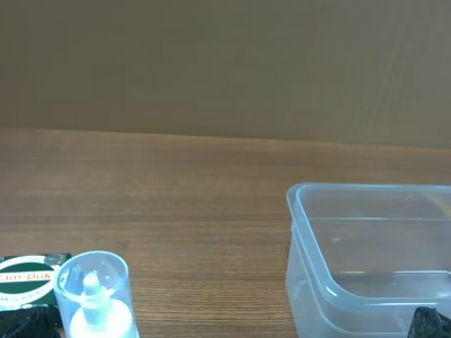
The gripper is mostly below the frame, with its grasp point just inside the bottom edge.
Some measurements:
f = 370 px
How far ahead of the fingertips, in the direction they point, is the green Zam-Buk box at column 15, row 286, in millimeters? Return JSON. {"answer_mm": 150}
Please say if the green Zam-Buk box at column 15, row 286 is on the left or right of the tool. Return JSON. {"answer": "left"}
